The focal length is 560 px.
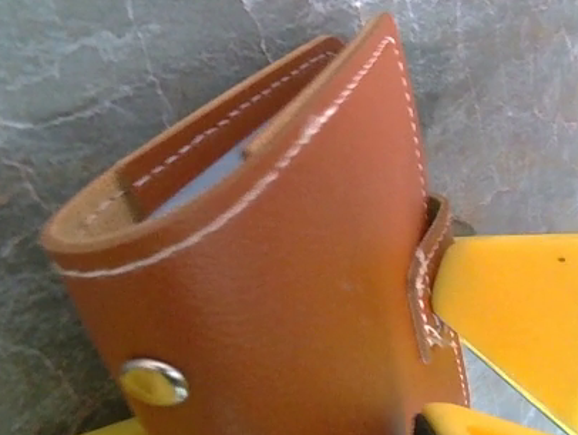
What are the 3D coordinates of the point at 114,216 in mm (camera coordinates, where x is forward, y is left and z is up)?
(67, 21, 0)

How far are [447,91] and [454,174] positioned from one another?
0.072 ft

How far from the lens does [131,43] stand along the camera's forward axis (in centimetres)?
8.0

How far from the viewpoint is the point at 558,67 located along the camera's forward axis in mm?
183

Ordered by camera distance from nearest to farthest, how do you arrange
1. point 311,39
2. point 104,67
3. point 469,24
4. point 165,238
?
point 165,238 < point 104,67 < point 311,39 < point 469,24

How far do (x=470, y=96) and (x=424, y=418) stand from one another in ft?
0.301

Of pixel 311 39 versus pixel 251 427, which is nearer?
pixel 251 427

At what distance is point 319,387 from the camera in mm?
72

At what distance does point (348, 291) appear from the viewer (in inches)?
3.10

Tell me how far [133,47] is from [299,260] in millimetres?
39

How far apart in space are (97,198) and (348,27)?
6.5cm

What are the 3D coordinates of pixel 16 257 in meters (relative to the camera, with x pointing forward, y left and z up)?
(0.073, 0.035, -0.005)

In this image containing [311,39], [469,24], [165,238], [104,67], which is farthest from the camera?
[469,24]

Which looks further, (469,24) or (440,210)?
(469,24)

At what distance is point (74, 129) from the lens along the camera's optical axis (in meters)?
0.076

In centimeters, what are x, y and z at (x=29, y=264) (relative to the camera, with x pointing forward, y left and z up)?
(7.5, 3.4, -0.6)

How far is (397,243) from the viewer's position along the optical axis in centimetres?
9.8

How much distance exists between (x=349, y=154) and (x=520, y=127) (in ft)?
0.362

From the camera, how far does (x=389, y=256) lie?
9.3 cm

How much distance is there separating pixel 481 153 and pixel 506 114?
0.017 m

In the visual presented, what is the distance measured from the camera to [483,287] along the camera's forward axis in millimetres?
103

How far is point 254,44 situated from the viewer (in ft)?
0.312

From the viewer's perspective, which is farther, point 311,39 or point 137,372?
point 311,39
